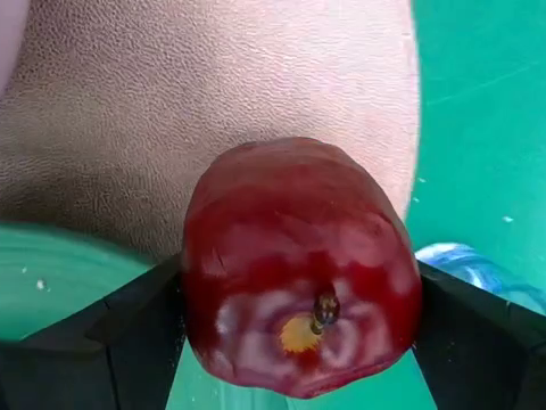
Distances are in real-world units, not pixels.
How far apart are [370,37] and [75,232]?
13.9cm

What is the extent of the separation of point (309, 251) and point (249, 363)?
0.03m

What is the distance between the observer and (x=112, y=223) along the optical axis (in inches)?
5.85

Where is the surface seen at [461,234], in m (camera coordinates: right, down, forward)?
(0.094, 0.015, 0.187)

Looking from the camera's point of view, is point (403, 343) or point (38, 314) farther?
point (38, 314)

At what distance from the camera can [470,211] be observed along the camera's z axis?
0.598ft

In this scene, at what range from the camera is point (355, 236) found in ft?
0.25

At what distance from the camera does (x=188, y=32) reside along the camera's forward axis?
0.13m

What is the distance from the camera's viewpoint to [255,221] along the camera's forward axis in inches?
3.04

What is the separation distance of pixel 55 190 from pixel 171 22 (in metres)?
0.08

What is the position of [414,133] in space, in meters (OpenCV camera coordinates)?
(0.060, -0.030, 0.158)

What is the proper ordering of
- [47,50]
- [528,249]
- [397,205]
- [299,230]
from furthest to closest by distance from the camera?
[528,249]
[397,205]
[47,50]
[299,230]

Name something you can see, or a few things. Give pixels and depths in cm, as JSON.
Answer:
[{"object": "apple", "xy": [299, 264], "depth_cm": 7.4}]

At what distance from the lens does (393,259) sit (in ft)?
0.26

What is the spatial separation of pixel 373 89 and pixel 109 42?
99 mm

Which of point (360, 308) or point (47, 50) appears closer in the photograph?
point (360, 308)

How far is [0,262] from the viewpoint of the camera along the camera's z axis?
0.13 meters

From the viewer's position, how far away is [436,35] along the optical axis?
0.472 feet
